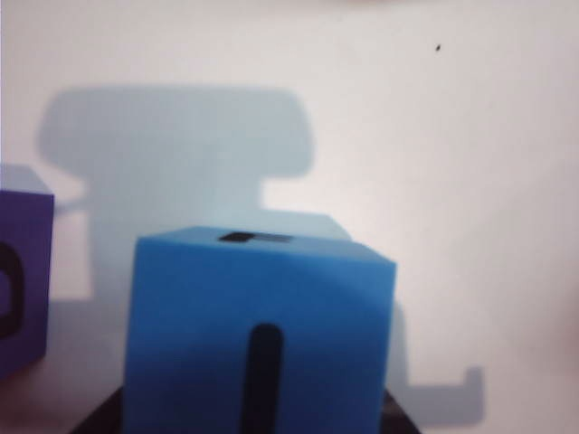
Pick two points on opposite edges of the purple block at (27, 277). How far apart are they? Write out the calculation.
Actual size ≈ 5.8 cm
Opposite edges: (27, 168), (27, 364)
Size in pixels = 364 - 168 = 196 px
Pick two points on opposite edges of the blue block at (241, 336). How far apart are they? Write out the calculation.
Actual size ≈ 5.1 cm
Opposite edges: (130, 327), (386, 349)
Size in pixels = √((386 - 130)² + (349 - 327)²) = 257 px
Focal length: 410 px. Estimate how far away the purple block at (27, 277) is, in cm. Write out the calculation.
Distance = focal length × actual size / size in pixels = 410 × 5.8 / 196 = 12.1 cm
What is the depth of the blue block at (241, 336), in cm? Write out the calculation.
Distance = focal length × actual size / size in pixels = 410 × 5.1 / 257 = 8.1 cm
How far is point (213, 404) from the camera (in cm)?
8.1
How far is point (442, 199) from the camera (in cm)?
13.4
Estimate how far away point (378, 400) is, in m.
0.083
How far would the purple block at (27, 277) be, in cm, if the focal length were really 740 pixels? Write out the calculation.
Distance = focal length × actual size / size in pixels = 740 × 5.8 / 196 = 21.9 cm
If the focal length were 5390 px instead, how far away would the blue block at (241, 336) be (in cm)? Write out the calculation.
Distance = focal length × actual size / size in pixels = 5390 × 5.1 / 257 = 107.0 cm
